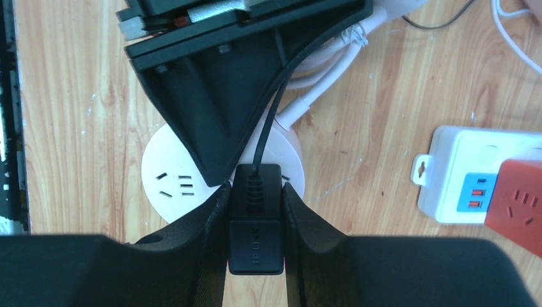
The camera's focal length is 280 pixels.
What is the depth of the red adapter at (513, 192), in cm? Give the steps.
True size ≈ 6.1 cm
Endpoints: (513, 160), (513, 241)
Apparent size = 241 − 160 = 81 px
Distance = focal length × true size ÷ apparent size = 280 × 6.1 ÷ 81 = 21.1 cm
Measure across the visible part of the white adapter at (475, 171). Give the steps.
True size ≈ 8.1 cm
Endpoints: (472, 223), (479, 127)
Apparent size = √((479 − 472)² + (223 − 127)²) = 96 px
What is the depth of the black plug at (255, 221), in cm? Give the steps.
True size ≈ 4.4 cm
Endpoints: (255, 176), (256, 274)
Apparent size = √((256 − 255)² + (274 − 176)²) = 98 px
Distance = focal length × true size ÷ apparent size = 280 × 4.4 ÷ 98 = 12.6 cm
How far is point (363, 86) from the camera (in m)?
0.218
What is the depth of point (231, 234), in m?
0.116
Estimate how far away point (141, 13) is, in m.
0.100
